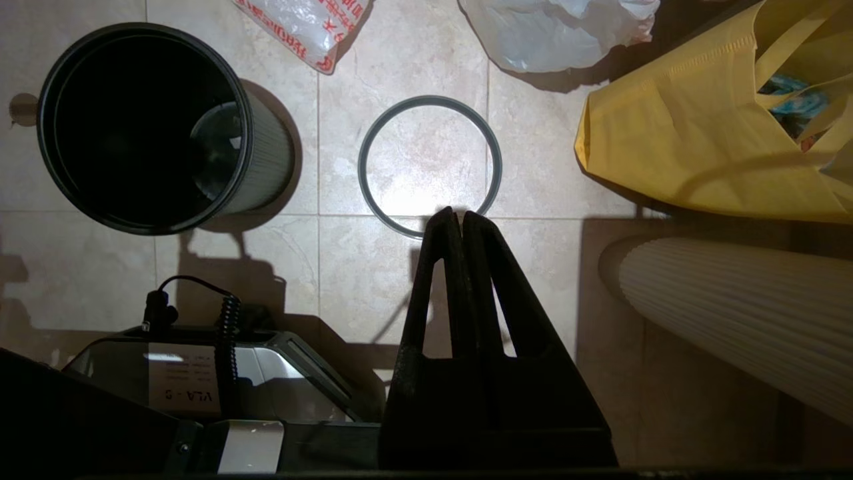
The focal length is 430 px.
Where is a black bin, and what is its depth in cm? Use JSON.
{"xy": [167, 147], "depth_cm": 71.9}
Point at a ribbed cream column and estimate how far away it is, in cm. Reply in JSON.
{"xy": [756, 302], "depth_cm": 43.2}
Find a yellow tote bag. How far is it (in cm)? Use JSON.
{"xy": [682, 137], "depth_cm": 54.5}
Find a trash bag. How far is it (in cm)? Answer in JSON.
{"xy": [543, 35], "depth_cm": 62.6}
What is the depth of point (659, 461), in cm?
81.5
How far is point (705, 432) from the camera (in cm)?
82.2
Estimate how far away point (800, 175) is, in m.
0.431
